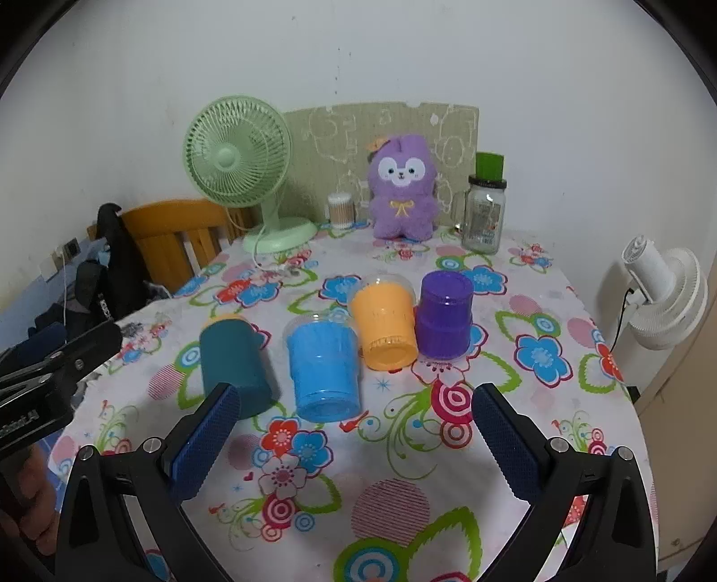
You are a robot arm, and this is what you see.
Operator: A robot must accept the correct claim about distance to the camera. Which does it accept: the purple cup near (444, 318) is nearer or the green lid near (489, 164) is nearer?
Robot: The purple cup is nearer
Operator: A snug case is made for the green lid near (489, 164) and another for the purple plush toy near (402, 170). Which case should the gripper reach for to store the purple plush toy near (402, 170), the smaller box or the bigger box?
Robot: The bigger box
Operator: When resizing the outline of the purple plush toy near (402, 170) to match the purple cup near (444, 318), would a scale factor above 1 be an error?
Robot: Yes
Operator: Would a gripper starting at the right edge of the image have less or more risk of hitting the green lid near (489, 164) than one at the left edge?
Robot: More
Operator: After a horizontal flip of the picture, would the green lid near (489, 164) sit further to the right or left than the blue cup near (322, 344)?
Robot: Left
